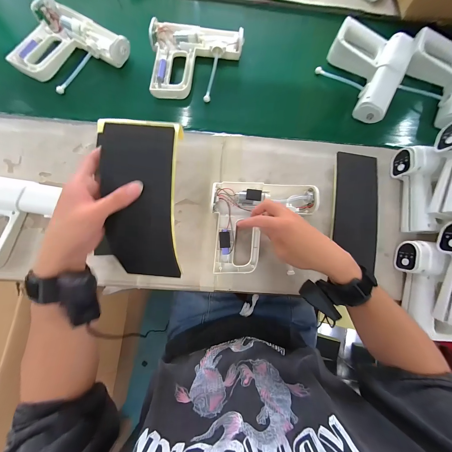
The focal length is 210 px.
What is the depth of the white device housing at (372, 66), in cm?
49.8
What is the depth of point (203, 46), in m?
0.470
